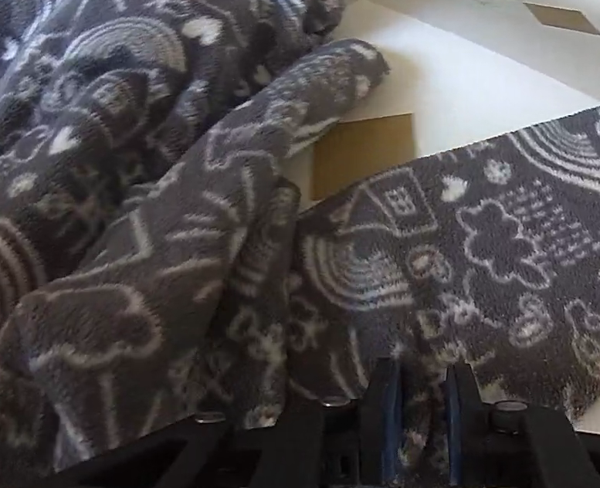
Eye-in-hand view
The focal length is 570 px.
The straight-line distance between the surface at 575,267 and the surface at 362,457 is 0.119 metres.
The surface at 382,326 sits 0.172 metres from the camera.
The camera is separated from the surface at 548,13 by 0.314 metres.
